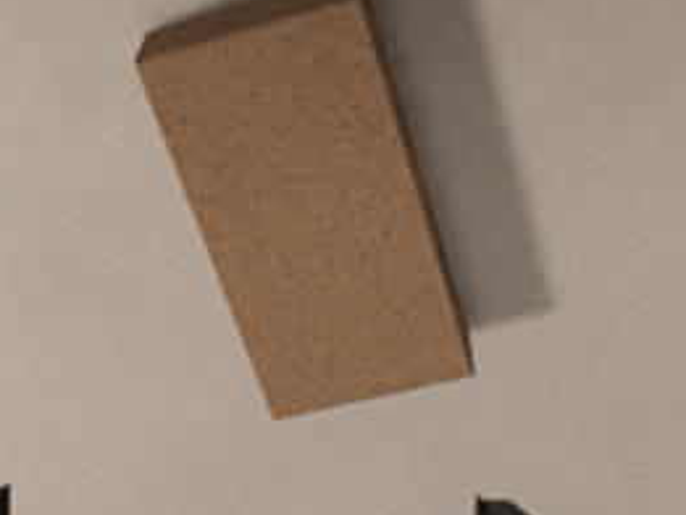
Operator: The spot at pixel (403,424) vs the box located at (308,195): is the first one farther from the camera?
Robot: Yep.
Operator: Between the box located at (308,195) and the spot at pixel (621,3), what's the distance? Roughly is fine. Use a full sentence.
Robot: The straight-line distance between the box located at (308,195) and the spot at pixel (621,3) is 79 millimeters.
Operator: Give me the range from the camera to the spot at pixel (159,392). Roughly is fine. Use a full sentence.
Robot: Seen from the camera, the spot at pixel (159,392) lies at a depth of 331 millimeters.
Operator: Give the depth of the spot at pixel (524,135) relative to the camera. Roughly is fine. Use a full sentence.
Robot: From the viewpoint of this photo, the spot at pixel (524,135) is 294 millimeters away.
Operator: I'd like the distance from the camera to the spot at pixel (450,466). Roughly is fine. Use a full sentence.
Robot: From the look of it, the spot at pixel (450,466) is 341 millimeters from the camera.
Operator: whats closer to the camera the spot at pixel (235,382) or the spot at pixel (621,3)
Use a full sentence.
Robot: The spot at pixel (235,382) and the spot at pixel (621,3) differ in depth, and the closer of them is the spot at pixel (621,3).
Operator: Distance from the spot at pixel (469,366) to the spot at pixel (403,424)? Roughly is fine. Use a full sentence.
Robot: A string stretched from the spot at pixel (403,424) to the spot at pixel (469,366) would measure 41 millimeters.
